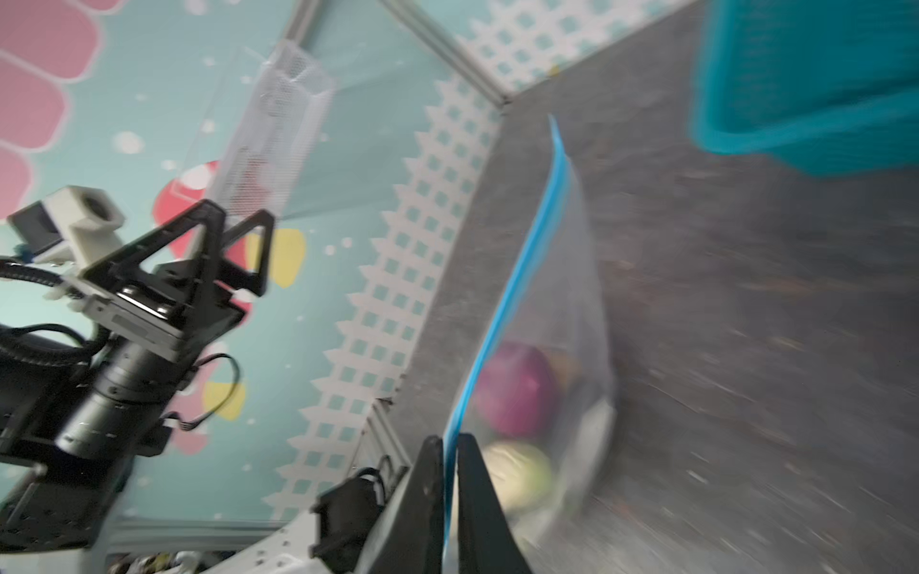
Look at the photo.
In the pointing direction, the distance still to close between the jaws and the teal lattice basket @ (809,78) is 23.3 cm.
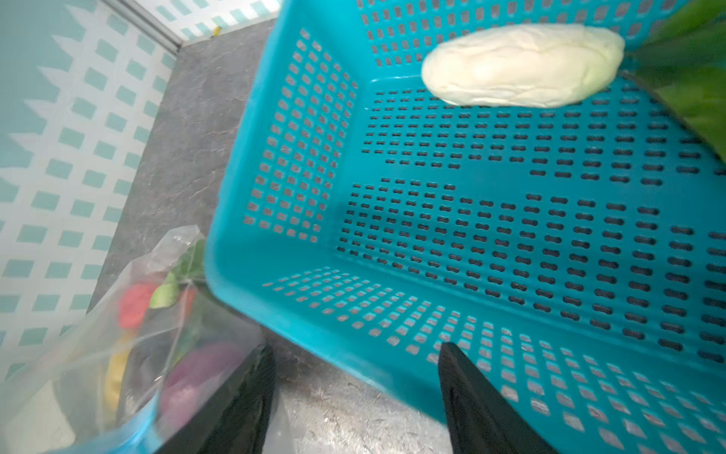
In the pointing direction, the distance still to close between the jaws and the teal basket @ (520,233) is 10.3 cm.
